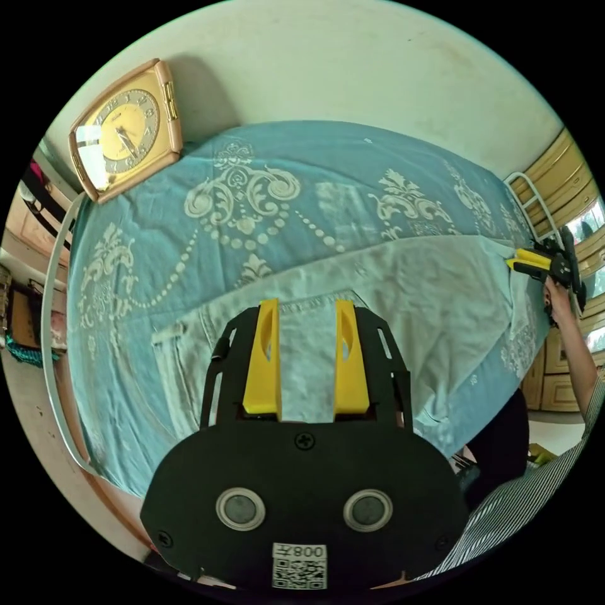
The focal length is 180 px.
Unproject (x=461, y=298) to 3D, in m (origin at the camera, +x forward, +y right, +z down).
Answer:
(0.284, 0.325, -0.021)

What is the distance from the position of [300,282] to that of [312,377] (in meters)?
0.13

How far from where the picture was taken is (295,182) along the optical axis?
1.004ft

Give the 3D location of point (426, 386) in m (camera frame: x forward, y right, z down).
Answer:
(0.239, 0.201, 0.129)

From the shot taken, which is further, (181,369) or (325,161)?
(325,161)

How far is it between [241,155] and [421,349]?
0.55 m

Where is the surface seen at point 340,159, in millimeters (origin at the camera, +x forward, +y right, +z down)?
(330, 83, -357)

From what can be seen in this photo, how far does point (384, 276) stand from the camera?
0.915ft

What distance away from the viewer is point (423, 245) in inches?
11.99

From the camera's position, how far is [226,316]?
232 millimetres

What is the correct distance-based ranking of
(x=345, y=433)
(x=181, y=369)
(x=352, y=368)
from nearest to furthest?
1. (x=345, y=433)
2. (x=352, y=368)
3. (x=181, y=369)

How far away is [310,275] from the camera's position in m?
0.26

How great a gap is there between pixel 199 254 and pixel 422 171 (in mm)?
628

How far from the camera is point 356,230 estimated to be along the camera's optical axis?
11.73 inches

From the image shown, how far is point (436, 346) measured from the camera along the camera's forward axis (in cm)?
25.7

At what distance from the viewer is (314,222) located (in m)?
0.29

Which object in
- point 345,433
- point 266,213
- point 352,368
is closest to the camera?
point 345,433

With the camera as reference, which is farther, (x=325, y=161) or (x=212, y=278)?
(x=325, y=161)

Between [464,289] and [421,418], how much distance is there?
0.28 metres

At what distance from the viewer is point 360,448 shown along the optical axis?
0.04 m

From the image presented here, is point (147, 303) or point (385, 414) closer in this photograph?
point (385, 414)

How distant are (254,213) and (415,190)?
39.9 centimetres

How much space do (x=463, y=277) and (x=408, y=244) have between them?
0.508 feet
